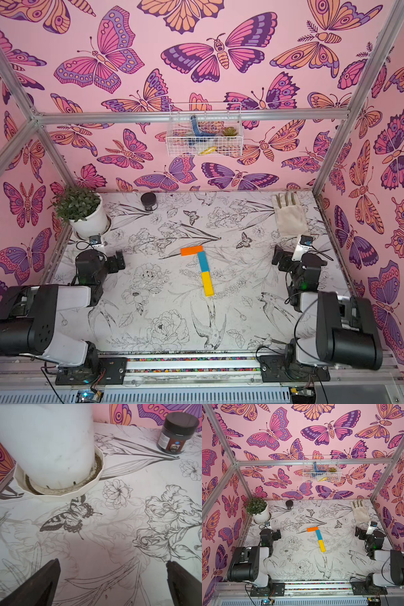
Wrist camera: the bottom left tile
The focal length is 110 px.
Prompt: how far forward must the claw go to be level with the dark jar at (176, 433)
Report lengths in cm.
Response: 21.5 centimeters

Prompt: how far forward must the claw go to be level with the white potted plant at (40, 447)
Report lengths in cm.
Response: 9.1 centimeters

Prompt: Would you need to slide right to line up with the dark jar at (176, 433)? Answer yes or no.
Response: yes

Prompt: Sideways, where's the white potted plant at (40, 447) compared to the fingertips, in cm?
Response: 8.9 centimeters left

